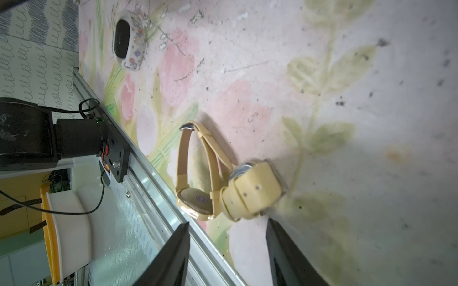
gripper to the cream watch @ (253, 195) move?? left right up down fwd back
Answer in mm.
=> 10 millimetres to the right, 41 millimetres up and 15 millimetres back
